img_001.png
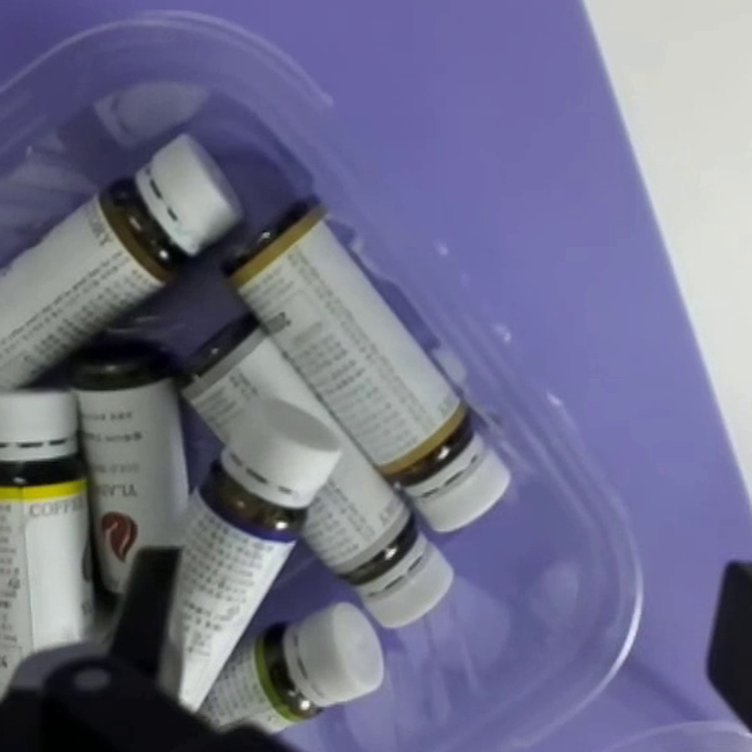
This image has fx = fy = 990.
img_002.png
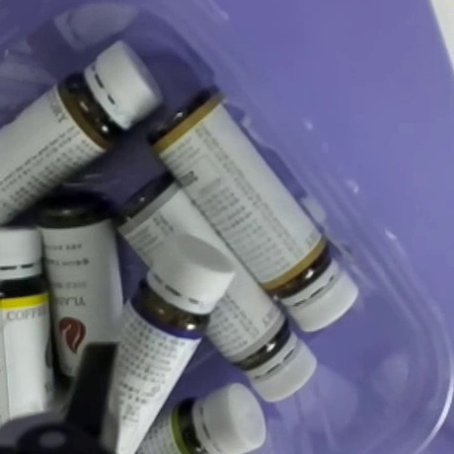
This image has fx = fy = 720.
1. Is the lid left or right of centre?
left
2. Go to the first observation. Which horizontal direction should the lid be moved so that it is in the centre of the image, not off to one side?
right
